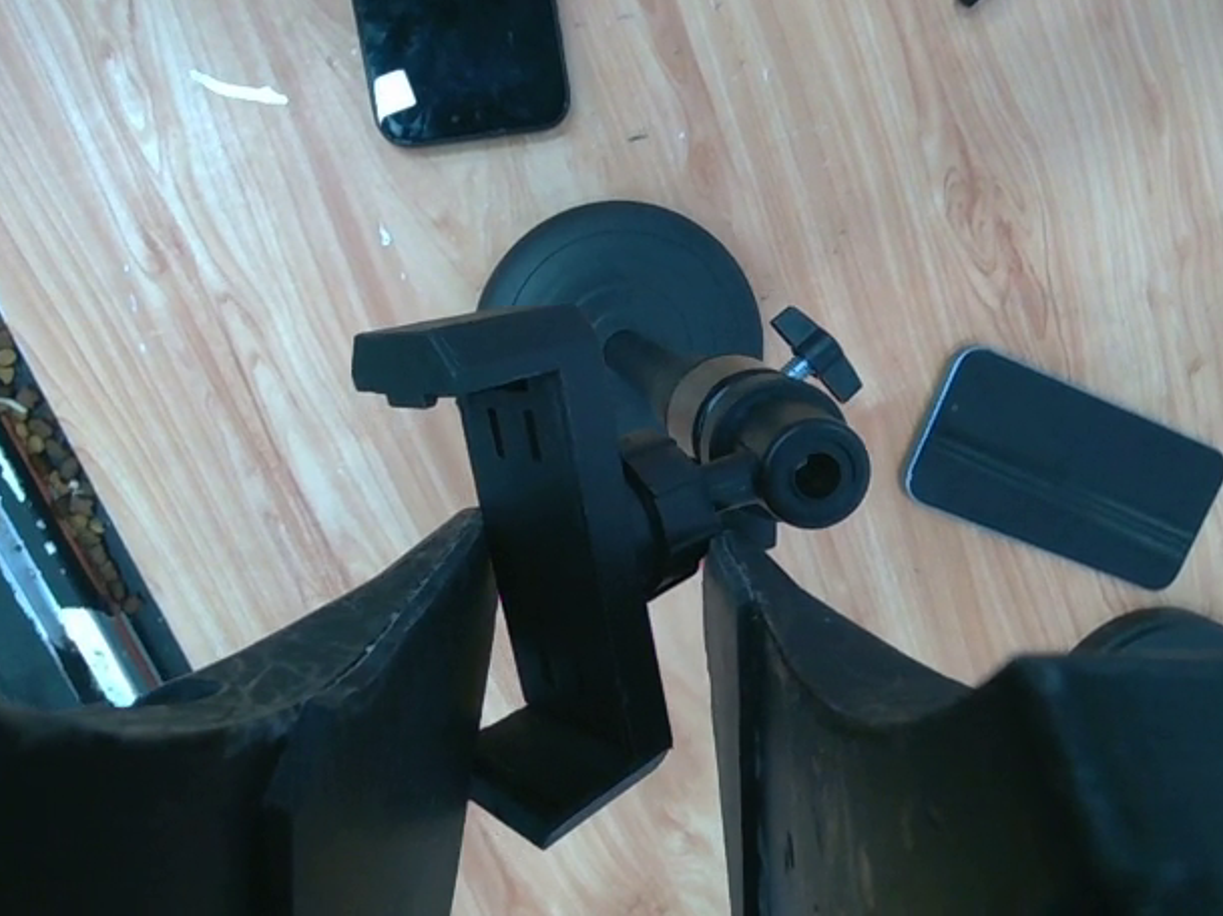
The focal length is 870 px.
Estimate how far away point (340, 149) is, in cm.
31.6
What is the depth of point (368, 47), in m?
0.305
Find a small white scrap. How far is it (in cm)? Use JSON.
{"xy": [254, 93], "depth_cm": 30.9}
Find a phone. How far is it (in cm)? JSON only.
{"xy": [460, 33], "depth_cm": 30.8}
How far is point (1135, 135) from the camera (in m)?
0.361
